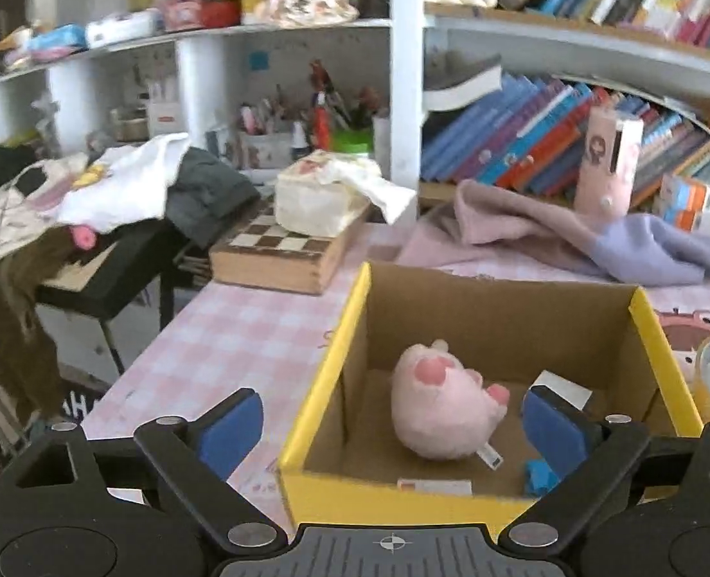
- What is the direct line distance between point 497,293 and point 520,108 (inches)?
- 16.2 inches.
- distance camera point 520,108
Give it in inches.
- 25.8 inches.
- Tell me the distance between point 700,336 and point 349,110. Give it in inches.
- 26.4 inches.
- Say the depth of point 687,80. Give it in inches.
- 25.4 inches.
